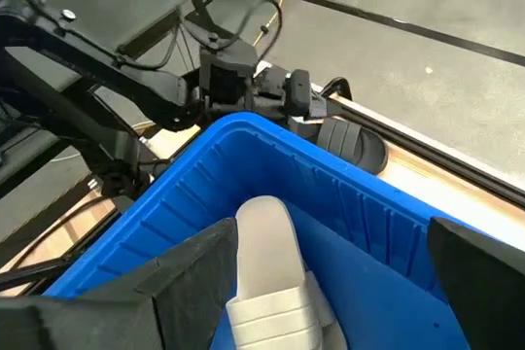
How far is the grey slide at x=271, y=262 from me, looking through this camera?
41 cm

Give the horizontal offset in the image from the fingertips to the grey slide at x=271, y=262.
Left: 6 cm

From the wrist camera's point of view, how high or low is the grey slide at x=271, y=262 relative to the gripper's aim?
Down: 20 cm

